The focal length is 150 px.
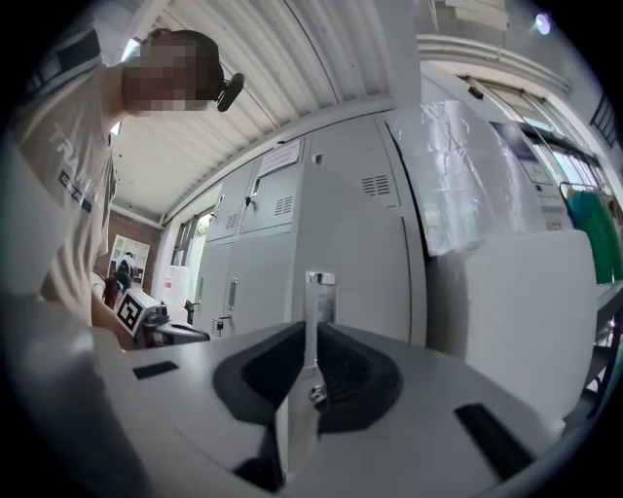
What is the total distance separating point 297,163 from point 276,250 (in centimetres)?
34.6

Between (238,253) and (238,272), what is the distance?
0.254ft

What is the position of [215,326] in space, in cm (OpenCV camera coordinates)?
(-39.0, 30.4, 47.7)

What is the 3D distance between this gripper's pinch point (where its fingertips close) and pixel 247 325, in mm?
402

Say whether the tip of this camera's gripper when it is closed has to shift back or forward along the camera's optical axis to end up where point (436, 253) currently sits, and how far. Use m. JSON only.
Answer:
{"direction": "forward", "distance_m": 0.149}

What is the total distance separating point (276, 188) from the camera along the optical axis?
1.710 feet

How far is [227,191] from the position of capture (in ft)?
2.347

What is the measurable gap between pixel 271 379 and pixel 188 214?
3.872 meters

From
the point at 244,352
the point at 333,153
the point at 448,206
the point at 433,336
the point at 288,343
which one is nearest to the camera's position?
the point at 244,352

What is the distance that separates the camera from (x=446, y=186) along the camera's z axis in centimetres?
28.1

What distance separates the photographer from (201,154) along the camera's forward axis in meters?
1.586

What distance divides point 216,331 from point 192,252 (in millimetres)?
2788

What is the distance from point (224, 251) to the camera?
22.10 inches

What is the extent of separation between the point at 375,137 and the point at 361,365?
0.575 meters

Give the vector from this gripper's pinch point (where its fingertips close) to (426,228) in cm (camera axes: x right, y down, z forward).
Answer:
(25.7, -10.1, 17.3)

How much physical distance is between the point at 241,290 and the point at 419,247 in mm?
515

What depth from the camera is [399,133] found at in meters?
0.375

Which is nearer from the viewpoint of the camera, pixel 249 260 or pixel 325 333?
pixel 325 333

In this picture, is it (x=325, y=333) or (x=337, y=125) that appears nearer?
(x=325, y=333)

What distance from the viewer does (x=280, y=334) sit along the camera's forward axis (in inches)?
3.37

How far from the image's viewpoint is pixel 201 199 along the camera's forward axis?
2180 mm

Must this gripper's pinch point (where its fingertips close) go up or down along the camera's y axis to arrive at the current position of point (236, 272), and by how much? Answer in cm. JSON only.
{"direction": "down", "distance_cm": 3.1}

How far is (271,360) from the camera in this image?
0.068 m

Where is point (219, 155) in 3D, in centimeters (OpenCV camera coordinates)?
(-135.5, -135.1, 166.9)

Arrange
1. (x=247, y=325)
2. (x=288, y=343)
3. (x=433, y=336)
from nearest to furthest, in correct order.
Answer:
1. (x=288, y=343)
2. (x=433, y=336)
3. (x=247, y=325)

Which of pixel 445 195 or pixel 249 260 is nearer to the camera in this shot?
pixel 445 195

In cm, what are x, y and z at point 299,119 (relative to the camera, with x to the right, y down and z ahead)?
(-16.4, -141.9, 128.1)
